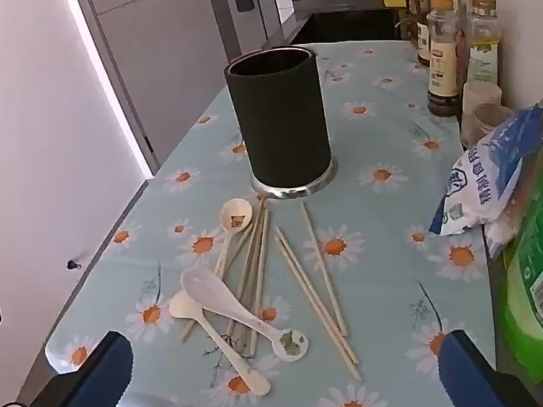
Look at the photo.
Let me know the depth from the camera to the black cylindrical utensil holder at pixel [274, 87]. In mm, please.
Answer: 380 millimetres.
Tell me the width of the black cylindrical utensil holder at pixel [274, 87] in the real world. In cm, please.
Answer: 10.0 centimetres.
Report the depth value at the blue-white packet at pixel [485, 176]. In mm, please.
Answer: 361 millimetres.
